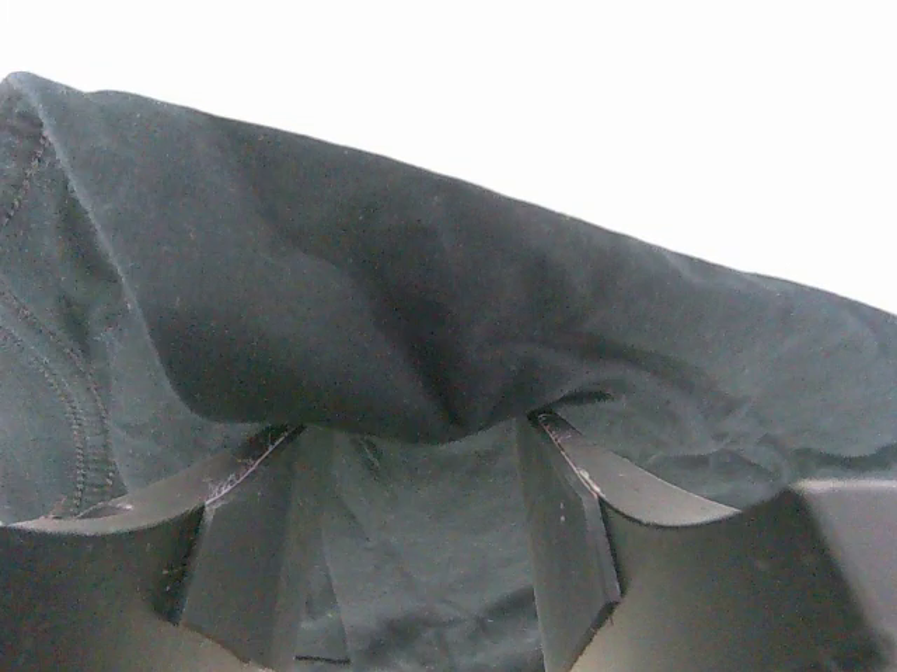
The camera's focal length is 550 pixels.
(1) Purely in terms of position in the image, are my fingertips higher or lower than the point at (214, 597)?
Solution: higher
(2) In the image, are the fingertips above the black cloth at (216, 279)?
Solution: no
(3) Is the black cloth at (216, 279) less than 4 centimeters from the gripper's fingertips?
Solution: no
